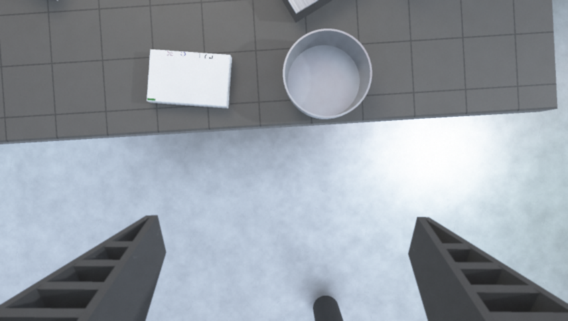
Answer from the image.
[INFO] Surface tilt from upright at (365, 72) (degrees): 4
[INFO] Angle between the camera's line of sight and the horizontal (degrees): 89
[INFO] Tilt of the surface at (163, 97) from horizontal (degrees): 2
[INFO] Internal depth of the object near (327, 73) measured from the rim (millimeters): 34
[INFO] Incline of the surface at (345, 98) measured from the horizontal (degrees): 0
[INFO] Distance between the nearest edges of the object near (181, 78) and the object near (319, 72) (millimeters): 54
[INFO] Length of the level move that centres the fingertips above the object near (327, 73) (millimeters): 101
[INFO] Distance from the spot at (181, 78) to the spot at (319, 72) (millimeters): 134
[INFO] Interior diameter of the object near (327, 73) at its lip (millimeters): 76
